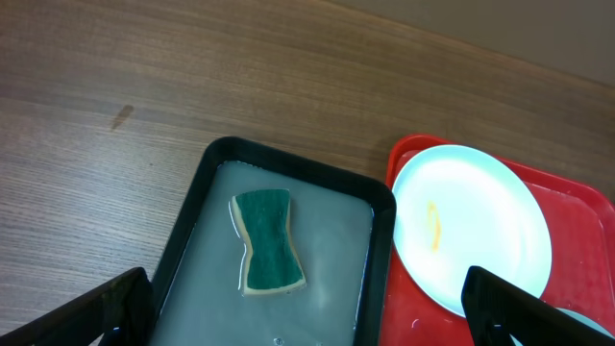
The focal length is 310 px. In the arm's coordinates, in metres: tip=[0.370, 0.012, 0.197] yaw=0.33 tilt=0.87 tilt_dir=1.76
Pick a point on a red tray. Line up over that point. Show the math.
Red tray: at (419, 323)
Where the gripper would land: (267, 298)
Error right in the picture: about 0.148 m
Error up in the picture: about -0.020 m
Picture right, in the arm's axes = (cos(yaw), sin(yaw)) = (cos(0.33), sin(0.33)) = (0.946, 0.324)
Picture up, in the arm's axes = (-sin(yaw), cos(yaw)) = (-0.324, 0.946)
Move = error right * picture right + error up * picture up = 0.148 * (0.946, 0.324) + (-0.020) * (-0.324, 0.946) = (0.146, 0.029) m
Target = tip + move = (0.370, 0.012) + (0.146, 0.029) = (0.516, 0.041) m
Distance to move = sqrt(0.146^2 + 0.029^2) = 0.149 m
Lined up before moving (within 0.02 m)? 0.149 >= 0.02, so no
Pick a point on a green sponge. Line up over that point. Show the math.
Green sponge: at (272, 273)
Where the gripper would land: (267, 298)
Error right in the picture: about 0.002 m
Error up in the picture: about 0.019 m
Picture right, in the arm's axes = (cos(yaw), sin(yaw)) = (cos(0.33), sin(0.33)) = (0.946, 0.324)
Picture up, in the arm's axes = (-sin(yaw), cos(yaw)) = (-0.324, 0.946)
Move = error right * picture right + error up * picture up = 0.002 * (0.946, 0.324) + 0.019 * (-0.324, 0.946) = (-0.004, 0.019) m
Target = tip + move = (0.370, 0.012) + (-0.004, 0.019) = (0.366, 0.031) m
Distance to move = sqrt((-0.004)^2 + 0.019^2) = 0.019 m
Lined up before moving (within 0.02 m)? 0.019 < 0.02, so yes
